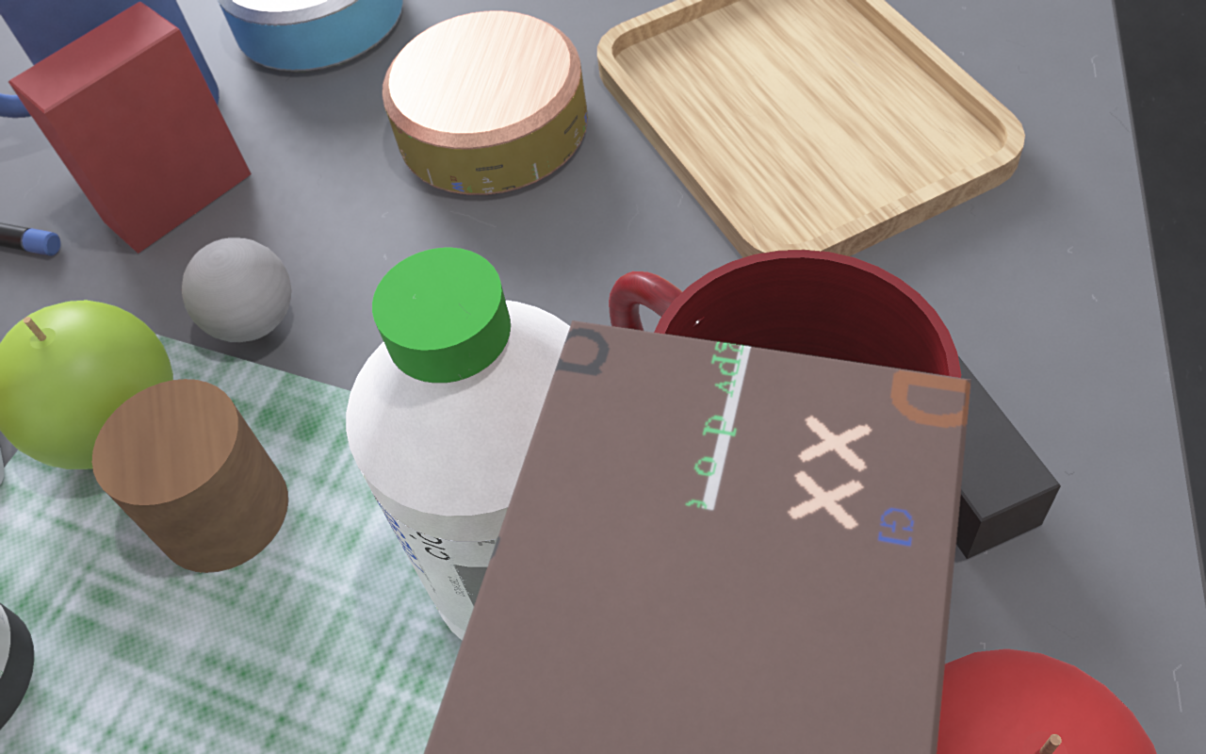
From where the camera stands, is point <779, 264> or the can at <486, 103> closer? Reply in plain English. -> Point <779, 264> is closest.
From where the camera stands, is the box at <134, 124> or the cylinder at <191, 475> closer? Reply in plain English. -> The cylinder is closest.
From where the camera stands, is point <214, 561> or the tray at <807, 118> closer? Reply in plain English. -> Point <214, 561> is closest.
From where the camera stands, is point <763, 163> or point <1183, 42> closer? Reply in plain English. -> Point <763, 163> is closest.
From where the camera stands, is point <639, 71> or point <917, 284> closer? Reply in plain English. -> Point <917, 284> is closest.
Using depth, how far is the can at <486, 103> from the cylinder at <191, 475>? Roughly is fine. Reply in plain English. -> Straight line: 20 centimetres.
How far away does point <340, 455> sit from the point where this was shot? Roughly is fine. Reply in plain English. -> Maybe 40 centimetres.
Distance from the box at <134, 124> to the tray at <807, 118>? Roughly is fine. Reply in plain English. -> Straight line: 28 centimetres.
